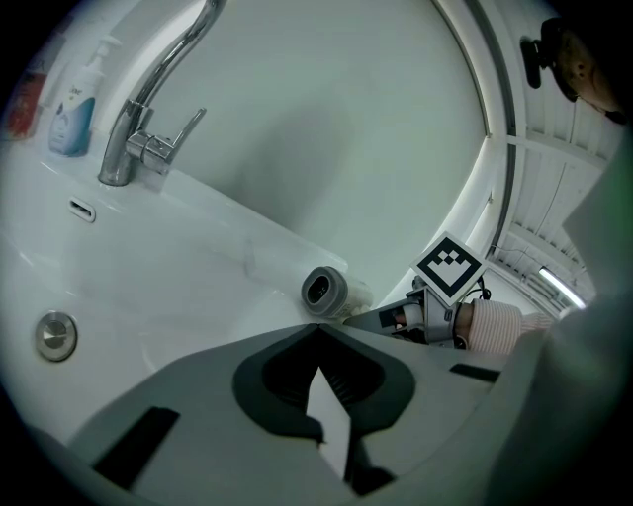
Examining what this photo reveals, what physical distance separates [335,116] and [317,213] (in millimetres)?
294

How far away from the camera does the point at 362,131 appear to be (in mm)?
374

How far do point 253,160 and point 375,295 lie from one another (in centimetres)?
98.9

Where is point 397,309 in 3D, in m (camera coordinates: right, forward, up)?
(0.098, 0.163, -0.068)

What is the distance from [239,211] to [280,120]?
257 millimetres

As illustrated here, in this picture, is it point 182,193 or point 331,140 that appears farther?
point 331,140

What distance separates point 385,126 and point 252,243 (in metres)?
0.557

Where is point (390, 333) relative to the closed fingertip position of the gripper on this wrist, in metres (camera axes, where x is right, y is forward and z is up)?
(0.083, 0.050, -0.045)

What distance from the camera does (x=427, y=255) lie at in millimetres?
153

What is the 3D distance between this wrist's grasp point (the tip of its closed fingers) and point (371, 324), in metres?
0.100

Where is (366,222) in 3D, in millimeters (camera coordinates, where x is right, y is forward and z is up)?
(198, 568, 123)

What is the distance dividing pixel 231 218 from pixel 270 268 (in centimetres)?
11.5

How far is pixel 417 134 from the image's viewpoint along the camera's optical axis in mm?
449

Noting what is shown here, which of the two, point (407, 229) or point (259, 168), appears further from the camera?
point (407, 229)

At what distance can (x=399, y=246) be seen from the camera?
0.763 meters

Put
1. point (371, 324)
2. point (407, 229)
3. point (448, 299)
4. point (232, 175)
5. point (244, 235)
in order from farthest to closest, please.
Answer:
point (407, 229) → point (232, 175) → point (244, 235) → point (371, 324) → point (448, 299)

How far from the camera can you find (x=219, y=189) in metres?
0.311

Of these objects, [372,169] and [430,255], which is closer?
[430,255]

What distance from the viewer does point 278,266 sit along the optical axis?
0.290 m

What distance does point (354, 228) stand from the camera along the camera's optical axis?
0.555 m

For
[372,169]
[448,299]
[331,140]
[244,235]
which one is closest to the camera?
[448,299]

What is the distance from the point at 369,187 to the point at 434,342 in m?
0.498

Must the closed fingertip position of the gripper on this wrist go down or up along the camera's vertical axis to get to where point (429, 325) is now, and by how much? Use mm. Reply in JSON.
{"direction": "down", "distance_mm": 21}

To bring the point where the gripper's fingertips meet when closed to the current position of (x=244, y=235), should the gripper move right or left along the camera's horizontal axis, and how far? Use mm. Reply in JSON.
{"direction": "left", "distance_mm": 141}

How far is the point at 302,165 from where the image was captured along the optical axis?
367 mm

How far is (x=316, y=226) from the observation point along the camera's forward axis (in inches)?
19.02

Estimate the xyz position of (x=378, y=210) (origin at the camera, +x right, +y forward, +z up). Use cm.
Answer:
(24.8, 56.0, 17.2)
